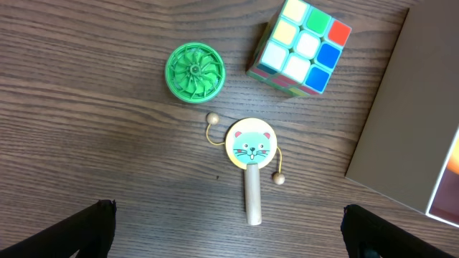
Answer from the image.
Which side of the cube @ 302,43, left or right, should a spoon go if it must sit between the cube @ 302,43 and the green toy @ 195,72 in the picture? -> Left
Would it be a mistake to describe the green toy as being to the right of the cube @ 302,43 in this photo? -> Yes
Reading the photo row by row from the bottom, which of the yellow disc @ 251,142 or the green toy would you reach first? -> The yellow disc
